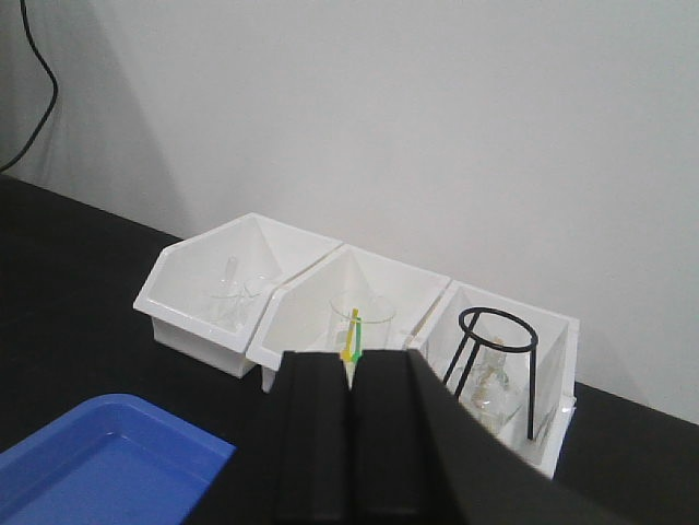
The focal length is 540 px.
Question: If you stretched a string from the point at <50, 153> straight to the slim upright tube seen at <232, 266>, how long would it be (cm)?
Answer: 54.3 cm

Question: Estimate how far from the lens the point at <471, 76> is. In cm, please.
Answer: 67.7 cm

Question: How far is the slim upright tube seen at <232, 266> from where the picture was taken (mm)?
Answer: 757 mm

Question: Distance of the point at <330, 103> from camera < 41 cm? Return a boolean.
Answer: false

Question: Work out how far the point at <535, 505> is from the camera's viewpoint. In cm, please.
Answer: 6.6 cm

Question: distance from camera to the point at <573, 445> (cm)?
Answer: 61.1 cm

